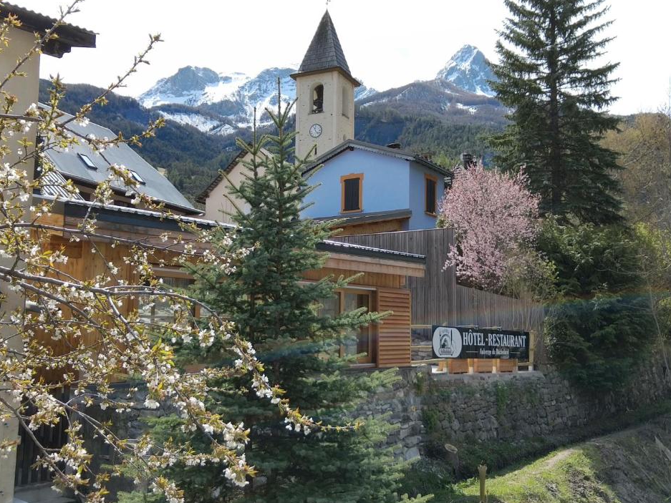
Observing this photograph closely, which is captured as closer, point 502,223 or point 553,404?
point 553,404

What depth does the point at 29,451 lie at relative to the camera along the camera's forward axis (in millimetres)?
7922

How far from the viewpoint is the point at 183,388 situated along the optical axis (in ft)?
11.1

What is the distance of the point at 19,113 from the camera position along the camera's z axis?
22.7ft

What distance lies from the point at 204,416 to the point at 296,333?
3545 mm

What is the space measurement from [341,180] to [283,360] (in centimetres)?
2149

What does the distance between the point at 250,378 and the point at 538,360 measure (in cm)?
1347

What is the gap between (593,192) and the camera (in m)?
24.7

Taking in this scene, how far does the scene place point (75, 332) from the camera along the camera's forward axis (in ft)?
13.5

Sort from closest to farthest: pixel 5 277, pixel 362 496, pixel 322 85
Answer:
pixel 5 277 < pixel 362 496 < pixel 322 85

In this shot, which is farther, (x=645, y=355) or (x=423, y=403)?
(x=645, y=355)

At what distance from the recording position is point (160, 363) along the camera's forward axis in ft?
10.9

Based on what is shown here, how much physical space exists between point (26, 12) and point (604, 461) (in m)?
13.8

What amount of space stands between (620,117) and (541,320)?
1227 cm

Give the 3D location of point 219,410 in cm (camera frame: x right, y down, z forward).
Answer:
(-111, 152, 620)

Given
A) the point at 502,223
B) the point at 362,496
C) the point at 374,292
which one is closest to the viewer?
the point at 362,496

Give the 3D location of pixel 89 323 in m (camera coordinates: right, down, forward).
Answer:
(-1.38, 0.40, 3.63)

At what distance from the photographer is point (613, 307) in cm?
1973

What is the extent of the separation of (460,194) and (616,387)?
26.6 feet

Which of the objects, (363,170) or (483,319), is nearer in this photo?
(483,319)

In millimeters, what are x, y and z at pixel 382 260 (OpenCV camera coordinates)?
(881, 177, 12367)

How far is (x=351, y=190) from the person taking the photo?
27.5 m

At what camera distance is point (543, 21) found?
1054 inches
